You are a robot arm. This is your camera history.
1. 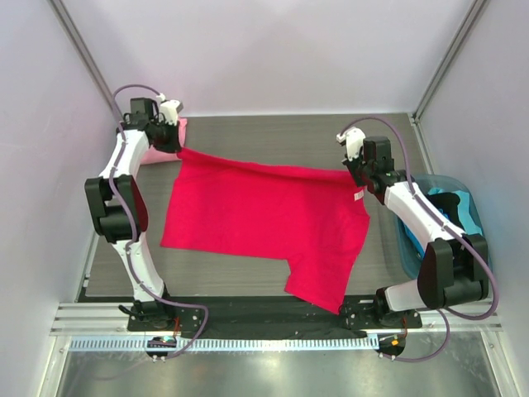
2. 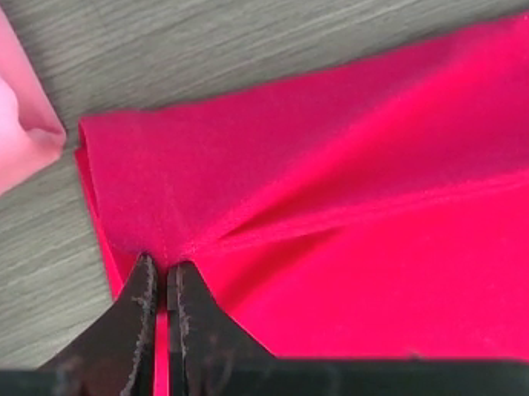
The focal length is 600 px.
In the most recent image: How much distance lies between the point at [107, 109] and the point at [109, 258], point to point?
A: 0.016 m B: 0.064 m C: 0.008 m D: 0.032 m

B

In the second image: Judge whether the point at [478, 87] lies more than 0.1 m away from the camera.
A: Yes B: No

A

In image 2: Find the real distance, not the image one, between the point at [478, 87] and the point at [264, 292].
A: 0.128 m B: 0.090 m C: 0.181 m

A

